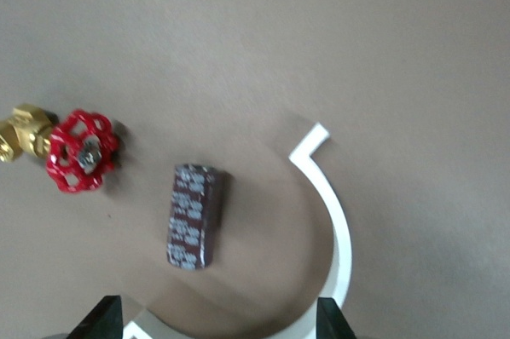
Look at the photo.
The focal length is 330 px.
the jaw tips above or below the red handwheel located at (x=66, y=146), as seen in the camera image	Below
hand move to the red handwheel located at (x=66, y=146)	Left by 3.3 inches; up by 3.3 inches; forward by 1.0 inches
